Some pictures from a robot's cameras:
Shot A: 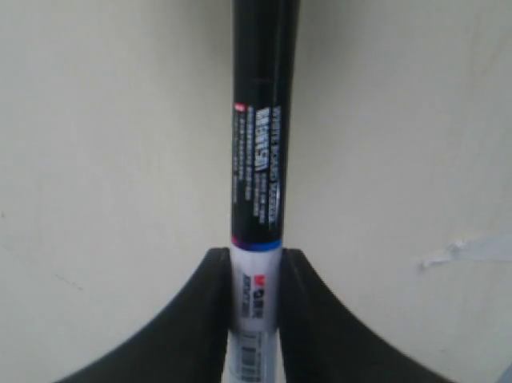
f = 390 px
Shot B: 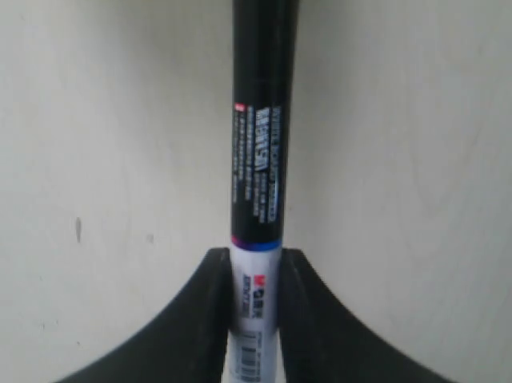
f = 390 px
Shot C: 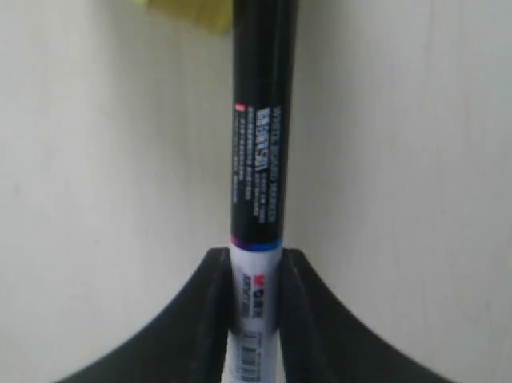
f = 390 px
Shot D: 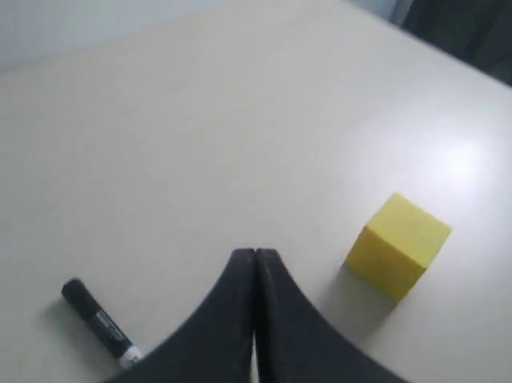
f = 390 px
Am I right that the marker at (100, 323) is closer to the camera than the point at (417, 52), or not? Yes.
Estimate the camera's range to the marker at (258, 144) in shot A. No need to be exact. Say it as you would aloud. Four inches.
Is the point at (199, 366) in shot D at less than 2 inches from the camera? No.
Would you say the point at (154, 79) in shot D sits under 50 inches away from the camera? Yes.
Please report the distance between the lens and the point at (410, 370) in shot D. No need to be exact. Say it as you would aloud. Thirteen inches.
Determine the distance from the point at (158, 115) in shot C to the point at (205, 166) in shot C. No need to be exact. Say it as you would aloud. One inch.
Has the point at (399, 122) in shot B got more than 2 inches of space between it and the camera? Yes.
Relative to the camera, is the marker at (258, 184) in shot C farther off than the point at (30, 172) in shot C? No.
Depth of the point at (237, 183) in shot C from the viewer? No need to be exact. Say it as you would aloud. Four inches.
